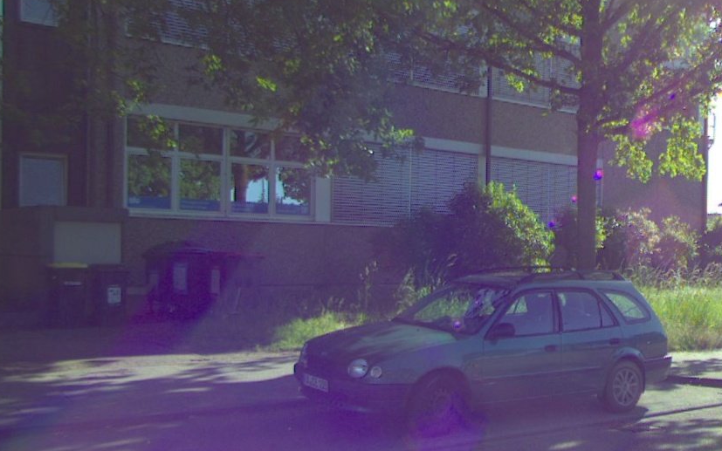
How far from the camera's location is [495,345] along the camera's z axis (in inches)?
313

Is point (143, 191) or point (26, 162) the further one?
point (143, 191)

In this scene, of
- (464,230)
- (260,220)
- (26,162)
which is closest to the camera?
(464,230)

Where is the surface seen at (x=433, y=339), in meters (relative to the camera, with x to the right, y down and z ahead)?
(0.66, 0.98, 7.70)

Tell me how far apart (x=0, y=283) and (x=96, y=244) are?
3.36 m

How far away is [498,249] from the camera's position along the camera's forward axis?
1737cm

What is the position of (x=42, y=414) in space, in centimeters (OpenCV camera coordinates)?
(-272, 160, 801)

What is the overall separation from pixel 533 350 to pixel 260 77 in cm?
512

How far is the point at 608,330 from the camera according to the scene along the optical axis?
28.8 feet

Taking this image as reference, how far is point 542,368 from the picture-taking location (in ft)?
27.0

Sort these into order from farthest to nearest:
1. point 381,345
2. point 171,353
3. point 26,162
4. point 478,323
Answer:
point 26,162
point 171,353
point 478,323
point 381,345

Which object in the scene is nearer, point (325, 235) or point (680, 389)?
point (680, 389)

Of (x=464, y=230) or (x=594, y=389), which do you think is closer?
(x=594, y=389)

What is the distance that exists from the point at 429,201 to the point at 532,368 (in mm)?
16103

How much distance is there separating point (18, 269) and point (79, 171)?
11.8 feet

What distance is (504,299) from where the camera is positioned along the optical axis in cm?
827

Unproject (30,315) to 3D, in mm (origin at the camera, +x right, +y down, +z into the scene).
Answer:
(-5428, 1468, 15486)

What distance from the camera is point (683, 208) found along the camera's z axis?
98.5ft

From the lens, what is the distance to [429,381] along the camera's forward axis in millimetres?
7598

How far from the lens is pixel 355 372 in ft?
25.0

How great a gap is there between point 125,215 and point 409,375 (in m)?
13.6

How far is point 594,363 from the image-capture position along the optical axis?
28.5 feet

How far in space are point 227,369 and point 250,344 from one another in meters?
2.08
